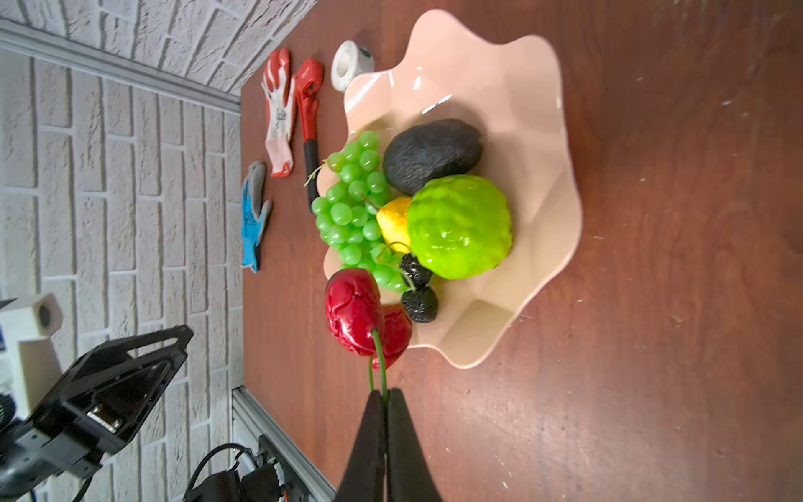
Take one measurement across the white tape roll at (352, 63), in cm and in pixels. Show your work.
Real size ≈ 5.5 cm
Edge pixels: (331, 76), (366, 50)
Apparent size = sqrt((366 - 331)^2 + (76 - 50)^2) = 44 px
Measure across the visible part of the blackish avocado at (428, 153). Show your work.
Real size ≈ 8.3 cm
Edge pixels: (384, 172), (479, 133)
Apparent size = sqrt((479 - 384)^2 + (172 - 133)^2) = 103 px
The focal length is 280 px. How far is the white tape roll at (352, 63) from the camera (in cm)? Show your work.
Depth = focal length * real size / apparent size = 280 * 5.5 / 44 = 35.0 cm
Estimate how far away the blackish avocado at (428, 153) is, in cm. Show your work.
Depth = focal length * real size / apparent size = 280 * 8.3 / 103 = 22.6 cm
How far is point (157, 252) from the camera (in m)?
0.667
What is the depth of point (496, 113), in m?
0.214
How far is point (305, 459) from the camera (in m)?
0.502
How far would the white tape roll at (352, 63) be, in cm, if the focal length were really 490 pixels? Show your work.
Depth = focal length * real size / apparent size = 490 * 5.5 / 44 = 61.2 cm
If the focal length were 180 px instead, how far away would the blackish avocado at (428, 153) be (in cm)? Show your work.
Depth = focal length * real size / apparent size = 180 * 8.3 / 103 = 14.5 cm
